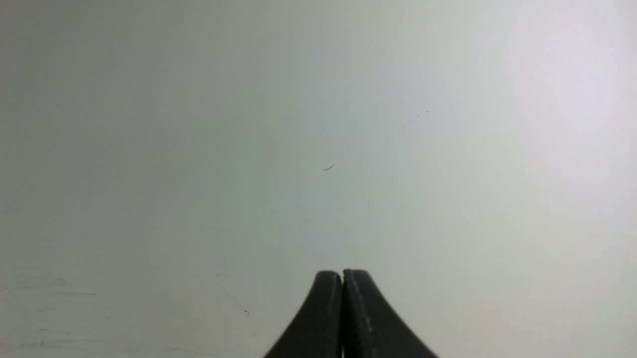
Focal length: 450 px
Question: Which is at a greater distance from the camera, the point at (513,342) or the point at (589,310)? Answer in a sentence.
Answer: Of the two, the point at (513,342) and the point at (589,310), the farther is the point at (589,310).

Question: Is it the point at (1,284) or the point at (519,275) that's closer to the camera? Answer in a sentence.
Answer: Out of the point at (1,284) and the point at (519,275), closest to the camera is the point at (1,284).

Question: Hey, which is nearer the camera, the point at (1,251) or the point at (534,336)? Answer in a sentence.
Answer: Between the point at (1,251) and the point at (534,336), the one closer to the camera is the point at (534,336).

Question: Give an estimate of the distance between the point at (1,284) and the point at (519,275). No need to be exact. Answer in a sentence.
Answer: The distance of the point at (1,284) from the point at (519,275) is about 36 centimeters.

